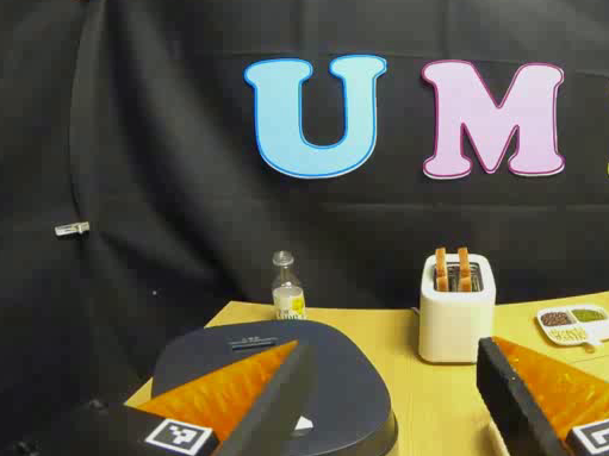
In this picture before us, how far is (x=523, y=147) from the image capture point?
0.745 m

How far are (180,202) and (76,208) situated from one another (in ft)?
1.020

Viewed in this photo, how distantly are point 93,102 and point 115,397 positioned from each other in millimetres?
901

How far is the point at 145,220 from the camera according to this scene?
932mm

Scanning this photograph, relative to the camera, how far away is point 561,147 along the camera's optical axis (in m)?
0.723

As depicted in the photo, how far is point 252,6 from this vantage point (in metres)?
0.792

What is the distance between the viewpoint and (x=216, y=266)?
3.085 feet

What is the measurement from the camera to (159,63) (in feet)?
2.780

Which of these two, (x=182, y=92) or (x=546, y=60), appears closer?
(x=546, y=60)

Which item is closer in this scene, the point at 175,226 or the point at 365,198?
the point at 365,198

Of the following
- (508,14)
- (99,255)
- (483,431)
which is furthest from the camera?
(99,255)

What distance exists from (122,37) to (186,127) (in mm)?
365

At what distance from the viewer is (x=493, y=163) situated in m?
0.767

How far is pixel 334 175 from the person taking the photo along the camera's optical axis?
84.2cm

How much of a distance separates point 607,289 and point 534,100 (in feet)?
1.969

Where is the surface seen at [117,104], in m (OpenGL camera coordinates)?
(-0.523, 0.342, -0.890)

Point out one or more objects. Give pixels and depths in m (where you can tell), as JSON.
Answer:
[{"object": "bottle", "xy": [286, 287], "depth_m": 0.768}, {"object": "cooker", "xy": [346, 406]}, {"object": "divided dish", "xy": [577, 323], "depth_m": 0.605}]

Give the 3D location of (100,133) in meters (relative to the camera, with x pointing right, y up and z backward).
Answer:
(-0.559, 0.250, -0.888)
